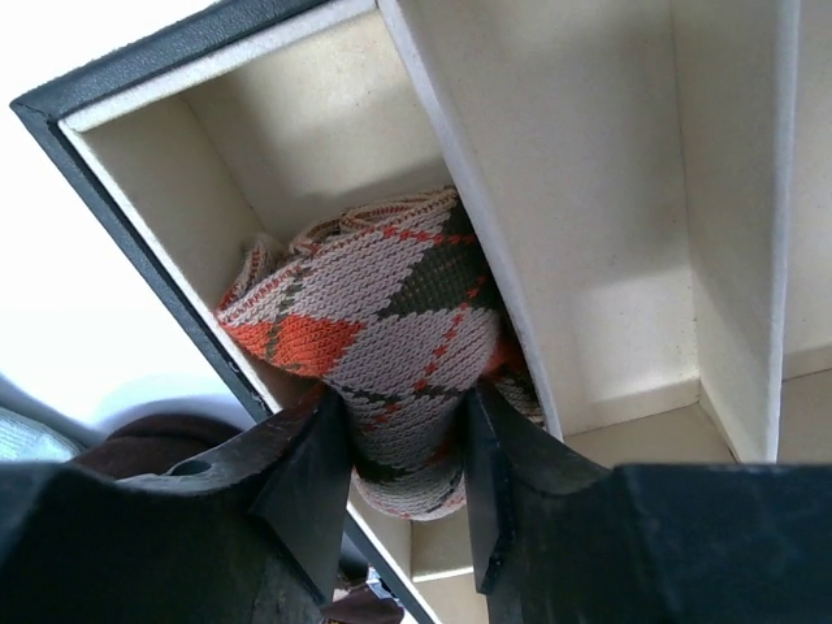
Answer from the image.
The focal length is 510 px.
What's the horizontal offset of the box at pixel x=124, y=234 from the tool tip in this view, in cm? Left by 5.4cm.
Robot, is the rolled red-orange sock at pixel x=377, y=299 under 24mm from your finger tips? Nope.
